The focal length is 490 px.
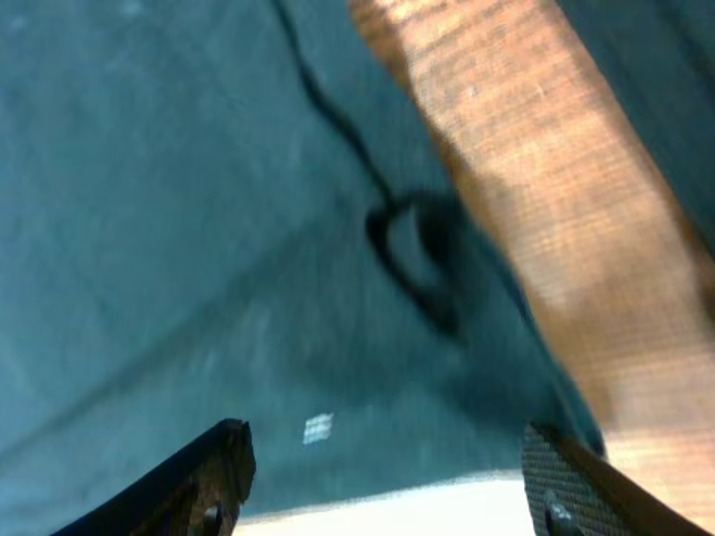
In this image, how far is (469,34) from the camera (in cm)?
8.4

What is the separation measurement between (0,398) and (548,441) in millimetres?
226

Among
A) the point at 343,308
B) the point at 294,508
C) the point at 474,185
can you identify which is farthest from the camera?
the point at 294,508

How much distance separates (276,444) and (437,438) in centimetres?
5.4

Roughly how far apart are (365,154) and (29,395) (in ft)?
0.601

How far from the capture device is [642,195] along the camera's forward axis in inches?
3.26

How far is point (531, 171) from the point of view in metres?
0.089

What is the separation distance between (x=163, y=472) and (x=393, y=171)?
6.8cm

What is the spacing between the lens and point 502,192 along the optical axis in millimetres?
93

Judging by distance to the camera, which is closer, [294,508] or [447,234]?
[447,234]

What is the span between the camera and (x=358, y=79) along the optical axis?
96 millimetres

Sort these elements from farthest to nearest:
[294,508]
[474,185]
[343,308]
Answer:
[294,508]
[343,308]
[474,185]

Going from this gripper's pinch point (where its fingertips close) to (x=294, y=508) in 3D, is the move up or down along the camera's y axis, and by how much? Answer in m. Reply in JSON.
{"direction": "down", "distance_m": 0.045}

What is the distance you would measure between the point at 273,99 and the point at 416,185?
36 millimetres

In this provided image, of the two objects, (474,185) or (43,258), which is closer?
(474,185)

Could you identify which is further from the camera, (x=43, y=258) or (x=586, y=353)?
(x=43, y=258)

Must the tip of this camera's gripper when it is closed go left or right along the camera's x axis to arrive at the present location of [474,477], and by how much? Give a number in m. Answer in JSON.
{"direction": "right", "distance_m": 0.025}

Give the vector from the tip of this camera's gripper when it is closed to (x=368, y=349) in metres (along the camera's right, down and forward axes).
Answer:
(-0.003, -0.014, 0.027)

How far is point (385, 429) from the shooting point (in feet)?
0.426

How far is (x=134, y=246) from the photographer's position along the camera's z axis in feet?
0.464

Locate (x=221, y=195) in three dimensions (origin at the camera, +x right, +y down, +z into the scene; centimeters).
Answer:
(-3.3, -1.8, 12.2)

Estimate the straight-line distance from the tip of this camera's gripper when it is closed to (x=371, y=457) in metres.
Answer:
0.046

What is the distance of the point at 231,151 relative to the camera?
11.5cm

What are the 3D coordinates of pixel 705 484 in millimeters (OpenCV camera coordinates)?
(75, 47, 98)

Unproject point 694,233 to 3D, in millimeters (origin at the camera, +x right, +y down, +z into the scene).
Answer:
(60, -6, 81)

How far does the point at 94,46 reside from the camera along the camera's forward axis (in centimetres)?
12.0

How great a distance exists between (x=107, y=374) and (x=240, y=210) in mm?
93
